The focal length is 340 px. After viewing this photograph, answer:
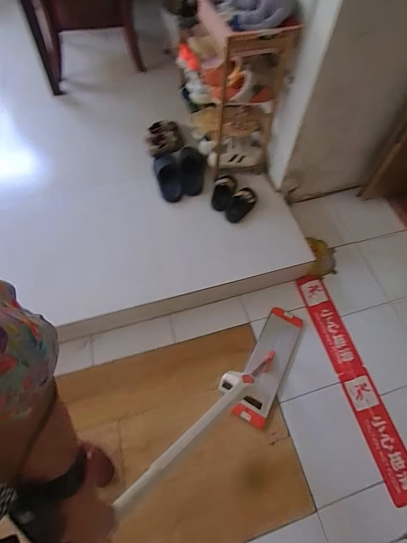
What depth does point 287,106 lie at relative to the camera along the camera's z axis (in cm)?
121.1

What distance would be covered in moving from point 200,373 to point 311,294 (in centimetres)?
54.9

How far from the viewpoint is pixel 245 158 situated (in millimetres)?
1431

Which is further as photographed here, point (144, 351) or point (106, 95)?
point (106, 95)

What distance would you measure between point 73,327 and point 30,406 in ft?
2.976

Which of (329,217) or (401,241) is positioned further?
(329,217)

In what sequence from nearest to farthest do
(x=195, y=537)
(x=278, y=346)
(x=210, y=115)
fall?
1. (x=195, y=537)
2. (x=278, y=346)
3. (x=210, y=115)

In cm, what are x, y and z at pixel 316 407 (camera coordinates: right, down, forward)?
(39.8, 45.9, 124.9)

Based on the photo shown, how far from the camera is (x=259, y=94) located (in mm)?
1136

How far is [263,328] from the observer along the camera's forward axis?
1.336 meters

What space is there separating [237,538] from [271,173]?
1259 mm

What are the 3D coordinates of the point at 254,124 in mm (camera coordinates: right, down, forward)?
(220, -627, 1349)

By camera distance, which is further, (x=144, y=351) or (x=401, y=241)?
(x=401, y=241)

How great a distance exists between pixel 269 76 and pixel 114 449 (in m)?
1.379

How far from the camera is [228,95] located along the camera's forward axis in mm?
1191

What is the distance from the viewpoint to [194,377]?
1.261 meters

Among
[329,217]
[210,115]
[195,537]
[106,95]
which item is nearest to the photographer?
[195,537]

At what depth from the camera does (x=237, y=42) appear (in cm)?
98.9

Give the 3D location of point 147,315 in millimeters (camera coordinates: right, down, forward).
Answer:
(-208, 152, 1341)

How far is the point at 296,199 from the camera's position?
1636mm

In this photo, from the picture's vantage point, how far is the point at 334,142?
1.299m

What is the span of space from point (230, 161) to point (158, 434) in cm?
106.5

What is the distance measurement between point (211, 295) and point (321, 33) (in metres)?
1.018
